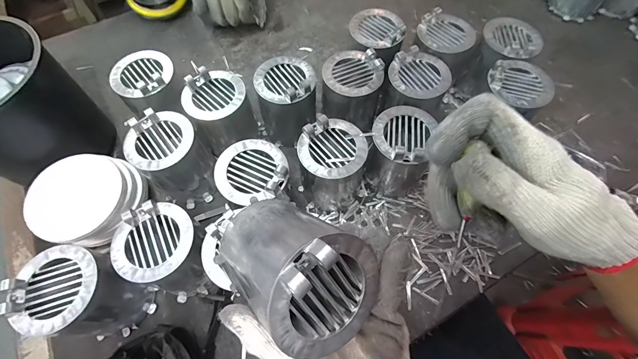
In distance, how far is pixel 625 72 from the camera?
1.916ft

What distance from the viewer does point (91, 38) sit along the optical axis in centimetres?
62.6

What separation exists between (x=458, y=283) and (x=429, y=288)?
41 mm

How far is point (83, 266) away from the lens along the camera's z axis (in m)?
0.321

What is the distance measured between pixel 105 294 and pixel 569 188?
0.424 meters

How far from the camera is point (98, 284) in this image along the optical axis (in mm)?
317

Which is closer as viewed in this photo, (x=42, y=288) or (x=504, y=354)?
(x=42, y=288)

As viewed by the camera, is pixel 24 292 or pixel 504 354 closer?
pixel 24 292

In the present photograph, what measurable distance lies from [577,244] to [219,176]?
33.1 centimetres

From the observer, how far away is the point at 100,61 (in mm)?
605

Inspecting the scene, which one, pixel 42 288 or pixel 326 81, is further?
pixel 326 81

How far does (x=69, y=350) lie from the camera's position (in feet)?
1.263

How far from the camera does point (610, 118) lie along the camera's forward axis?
1.763 ft

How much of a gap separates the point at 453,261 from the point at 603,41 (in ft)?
2.034

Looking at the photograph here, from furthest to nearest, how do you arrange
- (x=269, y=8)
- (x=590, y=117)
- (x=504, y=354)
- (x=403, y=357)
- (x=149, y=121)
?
(x=269, y=8) → (x=590, y=117) → (x=504, y=354) → (x=149, y=121) → (x=403, y=357)

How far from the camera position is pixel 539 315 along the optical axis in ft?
3.060

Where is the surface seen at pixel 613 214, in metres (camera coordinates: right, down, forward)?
(0.194, 0.023, 0.202)

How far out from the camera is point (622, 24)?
0.657 meters

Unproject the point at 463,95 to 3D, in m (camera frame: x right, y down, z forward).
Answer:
(0.265, -0.153, 0.559)

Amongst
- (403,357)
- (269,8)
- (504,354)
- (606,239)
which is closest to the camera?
(606,239)

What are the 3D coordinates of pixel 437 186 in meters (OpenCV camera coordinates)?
(0.089, 0.005, 0.230)

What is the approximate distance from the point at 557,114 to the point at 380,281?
517mm

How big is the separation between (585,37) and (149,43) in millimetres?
903
